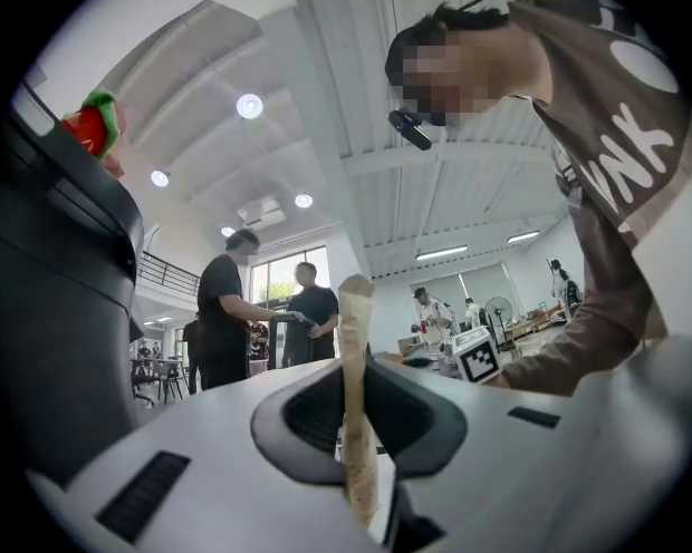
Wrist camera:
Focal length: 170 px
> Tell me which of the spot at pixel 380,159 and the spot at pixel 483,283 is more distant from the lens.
the spot at pixel 483,283
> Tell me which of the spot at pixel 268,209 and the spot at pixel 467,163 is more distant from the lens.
the spot at pixel 268,209
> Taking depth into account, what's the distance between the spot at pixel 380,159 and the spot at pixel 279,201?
Close to 4.30 m.
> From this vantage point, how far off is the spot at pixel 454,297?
4.48 m, roughly.
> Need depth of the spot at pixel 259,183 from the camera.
I'd estimate 4.62 m.
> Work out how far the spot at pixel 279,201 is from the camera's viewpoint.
Depth: 4.84 m.
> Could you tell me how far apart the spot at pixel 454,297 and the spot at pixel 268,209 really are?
~6.37 m
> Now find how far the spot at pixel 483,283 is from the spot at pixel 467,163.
About 4.27 m apart.
